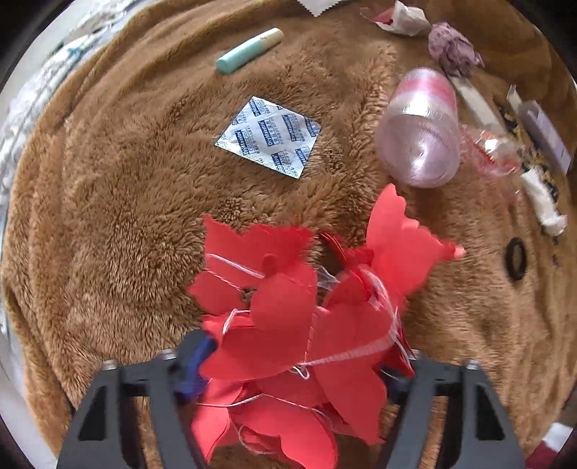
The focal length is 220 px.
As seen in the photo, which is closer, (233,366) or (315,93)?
(233,366)

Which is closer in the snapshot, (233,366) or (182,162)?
(233,366)

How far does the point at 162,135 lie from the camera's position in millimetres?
291

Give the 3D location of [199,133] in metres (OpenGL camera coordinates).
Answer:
(-0.145, 0.183, -0.294)

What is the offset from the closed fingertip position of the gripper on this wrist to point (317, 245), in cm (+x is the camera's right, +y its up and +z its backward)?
(3.5, 3.8, -14.4)

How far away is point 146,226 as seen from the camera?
27.9 centimetres

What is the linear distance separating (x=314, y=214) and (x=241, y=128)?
0.176 meters

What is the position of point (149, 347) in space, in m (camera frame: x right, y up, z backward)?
(-0.219, -0.154, -0.266)

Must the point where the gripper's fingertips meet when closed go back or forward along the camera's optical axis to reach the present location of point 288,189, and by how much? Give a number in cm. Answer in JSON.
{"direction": "forward", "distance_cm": 15.3}

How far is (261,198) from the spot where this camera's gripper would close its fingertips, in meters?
0.186

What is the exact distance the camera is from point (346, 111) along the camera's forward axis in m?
0.295

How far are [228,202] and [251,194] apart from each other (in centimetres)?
3.4

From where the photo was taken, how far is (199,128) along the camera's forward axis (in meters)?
0.295

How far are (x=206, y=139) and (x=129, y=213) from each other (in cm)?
17.0

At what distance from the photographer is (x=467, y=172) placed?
0.960 ft

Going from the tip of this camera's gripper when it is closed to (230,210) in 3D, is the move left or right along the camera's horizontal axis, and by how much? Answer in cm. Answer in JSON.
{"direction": "left", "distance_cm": 7.9}

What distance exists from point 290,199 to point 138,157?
27.7cm

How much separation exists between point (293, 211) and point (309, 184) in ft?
0.145

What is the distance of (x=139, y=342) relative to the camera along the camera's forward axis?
26.6cm

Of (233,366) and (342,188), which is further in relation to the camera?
(342,188)

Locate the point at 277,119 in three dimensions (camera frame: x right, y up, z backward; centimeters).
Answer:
(-2.0, 19.8, -29.7)

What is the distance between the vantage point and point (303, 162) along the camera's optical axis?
0.289 m

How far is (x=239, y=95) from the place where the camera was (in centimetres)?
30.3

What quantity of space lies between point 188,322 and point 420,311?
1.078 feet

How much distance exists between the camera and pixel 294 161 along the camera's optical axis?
290mm
